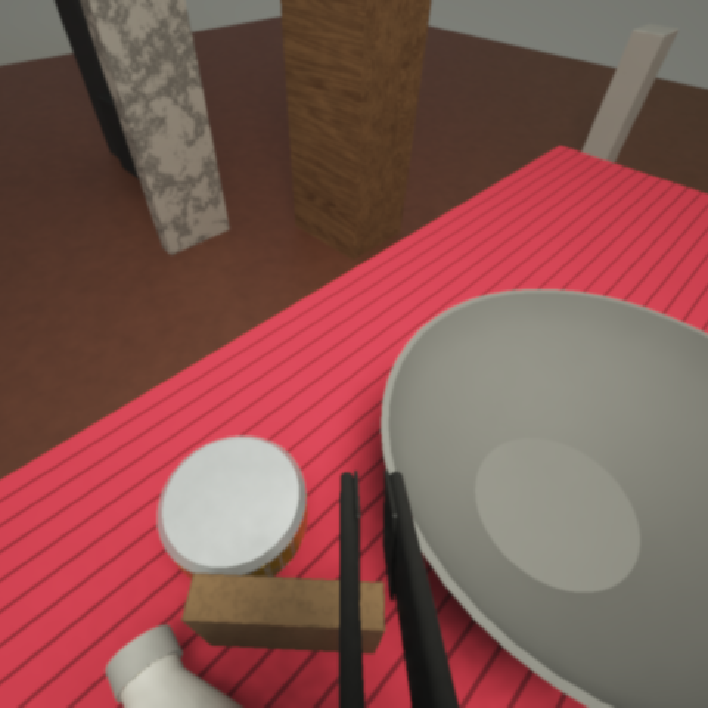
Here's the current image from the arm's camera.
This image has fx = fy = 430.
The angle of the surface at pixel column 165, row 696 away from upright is 59°.
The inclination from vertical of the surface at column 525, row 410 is 45°.
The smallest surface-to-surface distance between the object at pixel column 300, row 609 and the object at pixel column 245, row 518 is 0.6 cm.
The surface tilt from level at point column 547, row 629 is 49°.
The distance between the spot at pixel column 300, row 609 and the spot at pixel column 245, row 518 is 6.7 cm.
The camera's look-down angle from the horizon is 48°.
